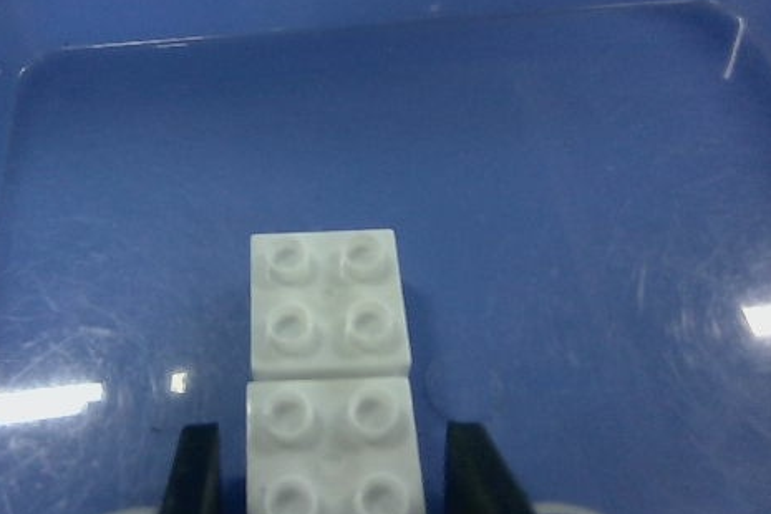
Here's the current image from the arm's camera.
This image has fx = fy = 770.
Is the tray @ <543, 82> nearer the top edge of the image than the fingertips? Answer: yes
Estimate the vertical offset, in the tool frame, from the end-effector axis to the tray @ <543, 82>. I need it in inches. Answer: up 3.2in
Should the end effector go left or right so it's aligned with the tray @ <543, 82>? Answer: right
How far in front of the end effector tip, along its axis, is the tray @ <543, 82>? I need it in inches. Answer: 2.7in
